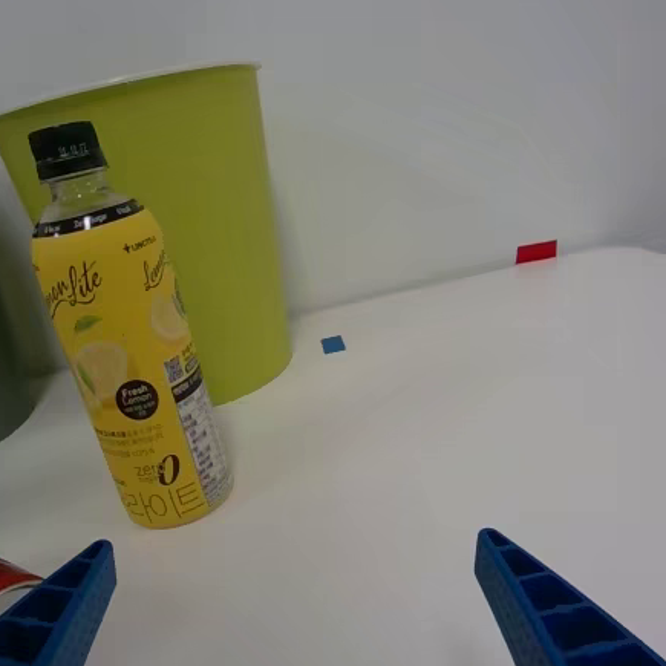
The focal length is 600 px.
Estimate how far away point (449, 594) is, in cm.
24.8
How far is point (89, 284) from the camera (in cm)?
26.8
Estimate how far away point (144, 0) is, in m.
0.496
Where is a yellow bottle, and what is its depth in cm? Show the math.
Position in the image: (137, 348)
Endpoints: (57, 127), (185, 524)
Size in the image = sqrt((185 - 57)**2 + (524 - 127)**2) = 417 px
Actual size ~ 20.5 cm
Depth = focal length * actual size / size in the image = 600 * 20.5 / 417 = 29.5 cm
